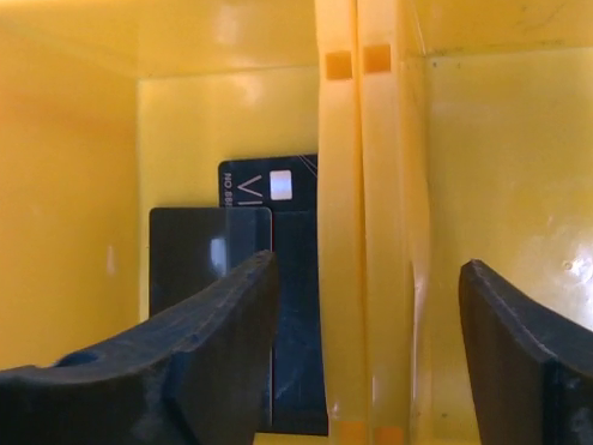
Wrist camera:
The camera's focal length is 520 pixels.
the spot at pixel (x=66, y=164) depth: 19.1 centimeters
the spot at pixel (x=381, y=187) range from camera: 11.7 centimeters
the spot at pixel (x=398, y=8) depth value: 12.6 centimeters
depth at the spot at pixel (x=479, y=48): 17.9 centimeters
